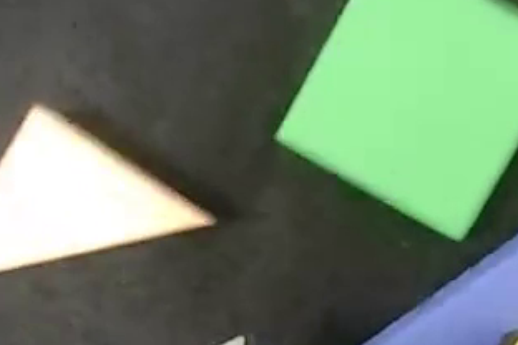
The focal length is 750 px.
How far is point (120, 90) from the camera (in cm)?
12.7
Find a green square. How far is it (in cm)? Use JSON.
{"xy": [430, 80], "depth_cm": 11.7}
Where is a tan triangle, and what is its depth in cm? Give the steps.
Location: (62, 196)
Edge pixels: (38, 106), (71, 255)
Size in pixels = sqrt((71 - 38)**2 + (255 - 106)**2) = 153 px
Actual size ~ 2.5 cm
Depth = focal length * actual size / size in pixels = 750 * 2.5 / 153 = 12.3 cm
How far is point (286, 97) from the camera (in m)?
0.126
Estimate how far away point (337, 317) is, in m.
0.127
